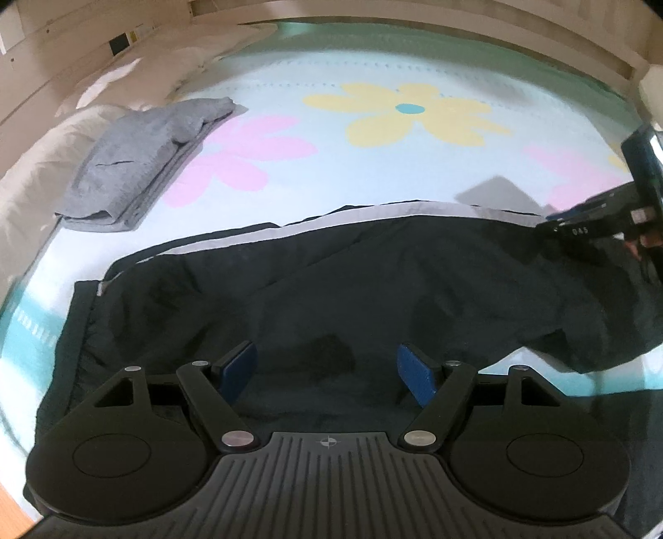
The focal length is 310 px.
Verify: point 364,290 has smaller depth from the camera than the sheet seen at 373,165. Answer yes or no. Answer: yes
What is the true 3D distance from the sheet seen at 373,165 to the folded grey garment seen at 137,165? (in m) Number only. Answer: 0.321
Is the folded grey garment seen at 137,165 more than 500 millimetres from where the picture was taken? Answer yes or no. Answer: no
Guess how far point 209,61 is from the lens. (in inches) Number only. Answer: 25.0
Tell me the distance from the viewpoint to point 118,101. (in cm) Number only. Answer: 46.3
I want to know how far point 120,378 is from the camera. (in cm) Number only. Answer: 7.8
